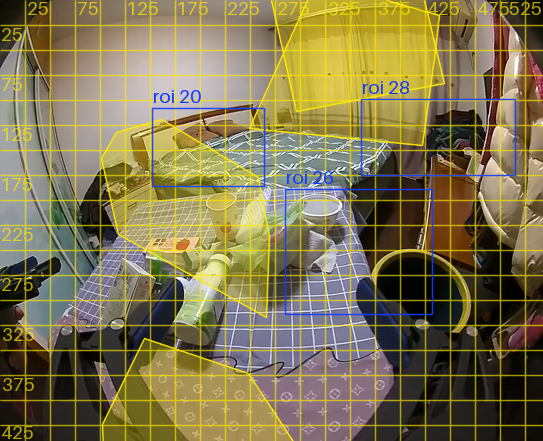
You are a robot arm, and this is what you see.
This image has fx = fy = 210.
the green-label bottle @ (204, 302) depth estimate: 24.1 cm
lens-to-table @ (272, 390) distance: 17.9 cm
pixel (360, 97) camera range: 239.1 cm
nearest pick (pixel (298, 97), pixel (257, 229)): Pixel (257, 229)
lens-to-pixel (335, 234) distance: 41.0 cm
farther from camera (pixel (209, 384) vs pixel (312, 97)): Pixel (312, 97)
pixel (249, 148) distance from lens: 203.1 cm
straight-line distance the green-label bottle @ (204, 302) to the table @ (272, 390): 13.8 cm
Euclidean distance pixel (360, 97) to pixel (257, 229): 301.2 cm
